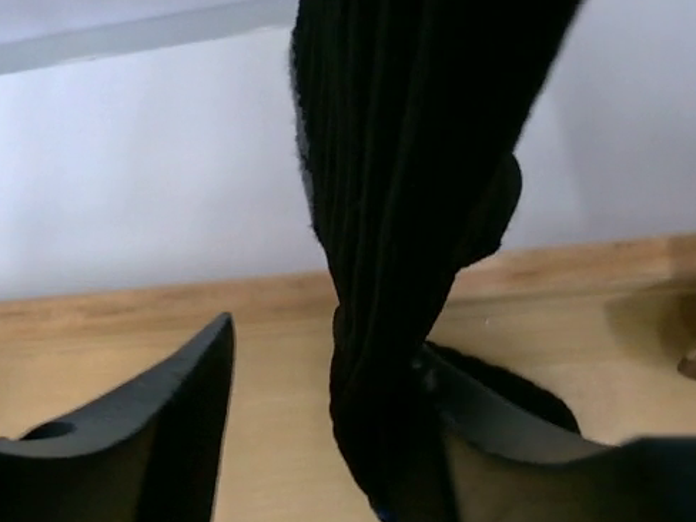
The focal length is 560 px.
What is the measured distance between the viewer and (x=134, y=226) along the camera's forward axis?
28.3 centimetres

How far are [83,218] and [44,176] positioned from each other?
38mm

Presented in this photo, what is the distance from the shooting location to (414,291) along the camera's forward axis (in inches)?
3.11

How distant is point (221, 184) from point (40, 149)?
0.111 meters

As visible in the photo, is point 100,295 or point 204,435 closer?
point 204,435

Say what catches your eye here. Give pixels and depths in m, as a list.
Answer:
- hanging black sock [418,116]: 0.061 m

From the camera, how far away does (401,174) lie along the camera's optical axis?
0.222 ft

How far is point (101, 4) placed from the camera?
0.314 metres

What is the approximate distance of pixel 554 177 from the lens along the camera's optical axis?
0.269 m

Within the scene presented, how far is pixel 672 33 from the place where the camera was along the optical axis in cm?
28.2

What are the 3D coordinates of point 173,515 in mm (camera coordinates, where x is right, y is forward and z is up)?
(-27, 87, -40)

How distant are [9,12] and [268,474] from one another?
11.83 inches

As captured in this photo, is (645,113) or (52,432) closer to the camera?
(52,432)

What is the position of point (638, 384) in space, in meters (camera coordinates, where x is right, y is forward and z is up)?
(0.118, 0.235, -0.050)

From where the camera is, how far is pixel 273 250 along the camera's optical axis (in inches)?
10.72

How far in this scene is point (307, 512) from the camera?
0.235 metres

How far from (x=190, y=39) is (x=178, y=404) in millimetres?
279

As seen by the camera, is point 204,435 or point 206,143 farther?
point 206,143
